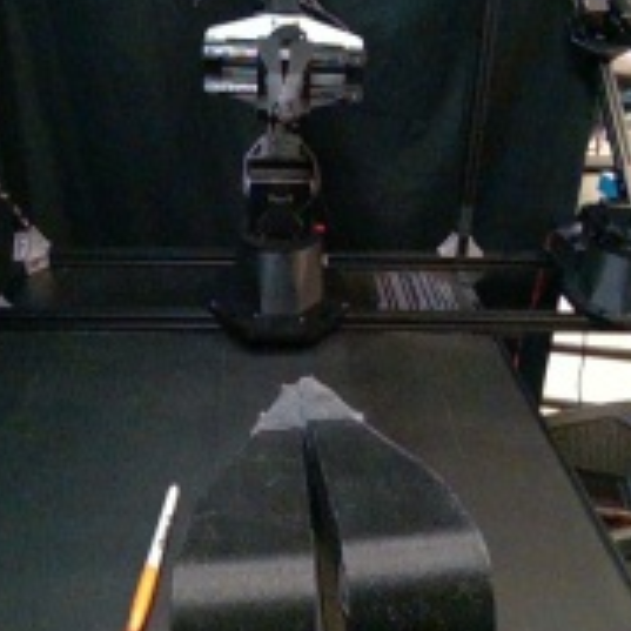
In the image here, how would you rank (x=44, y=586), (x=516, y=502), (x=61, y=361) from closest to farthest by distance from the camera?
(x=44, y=586), (x=516, y=502), (x=61, y=361)

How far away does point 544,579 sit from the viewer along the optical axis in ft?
1.688

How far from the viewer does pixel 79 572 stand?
19.30 inches

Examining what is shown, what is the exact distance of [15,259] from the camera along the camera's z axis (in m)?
0.892

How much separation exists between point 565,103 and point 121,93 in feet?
2.374

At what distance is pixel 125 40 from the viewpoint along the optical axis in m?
0.849

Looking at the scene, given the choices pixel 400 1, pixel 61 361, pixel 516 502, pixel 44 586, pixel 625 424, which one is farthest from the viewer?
pixel 625 424

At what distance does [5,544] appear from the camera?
0.508 meters

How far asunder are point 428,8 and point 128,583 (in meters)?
0.731

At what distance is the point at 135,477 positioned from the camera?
22.91 inches

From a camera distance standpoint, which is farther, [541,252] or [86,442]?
[541,252]

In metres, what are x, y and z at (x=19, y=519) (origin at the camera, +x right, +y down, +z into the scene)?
(-0.296, 0.153, 0.531)

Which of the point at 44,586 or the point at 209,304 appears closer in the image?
the point at 44,586

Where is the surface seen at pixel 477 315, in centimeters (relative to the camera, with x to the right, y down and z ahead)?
(24.1, 0.0, 83.7)

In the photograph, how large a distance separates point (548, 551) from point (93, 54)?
812mm

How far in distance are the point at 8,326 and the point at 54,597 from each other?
1.373ft

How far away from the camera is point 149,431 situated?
63.6cm

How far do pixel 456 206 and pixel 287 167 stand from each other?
340 millimetres

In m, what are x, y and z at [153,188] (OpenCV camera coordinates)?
(-0.278, -0.163, 0.932)

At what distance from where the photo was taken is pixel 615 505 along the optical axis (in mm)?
847

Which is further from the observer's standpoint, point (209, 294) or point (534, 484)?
point (209, 294)

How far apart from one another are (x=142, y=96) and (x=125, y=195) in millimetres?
132

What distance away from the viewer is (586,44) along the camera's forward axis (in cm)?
85.9
